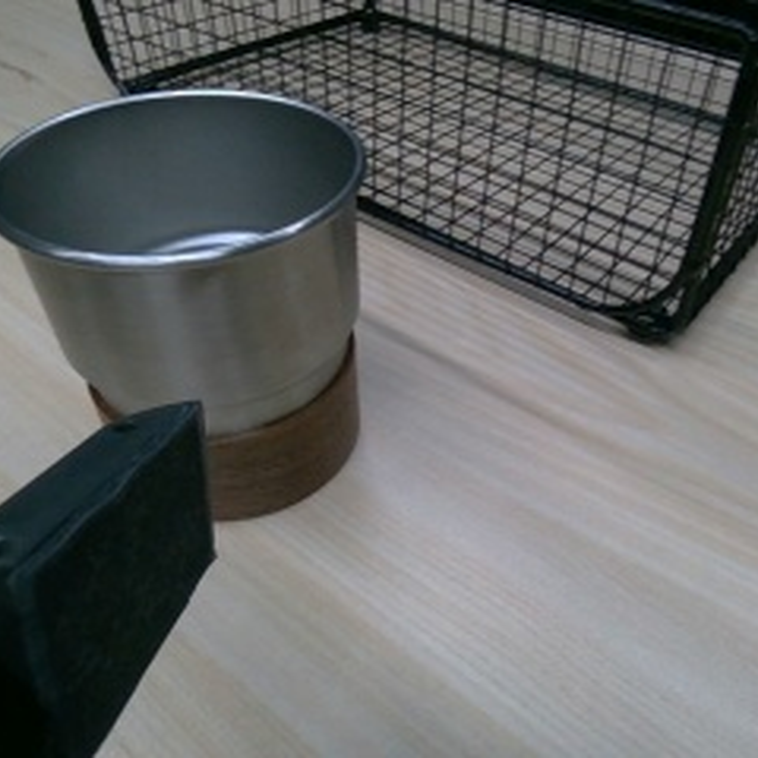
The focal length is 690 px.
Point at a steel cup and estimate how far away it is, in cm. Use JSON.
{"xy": [181, 285], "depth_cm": 12.6}
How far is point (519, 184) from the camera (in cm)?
30.3
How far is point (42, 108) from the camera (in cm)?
35.7
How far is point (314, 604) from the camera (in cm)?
16.4
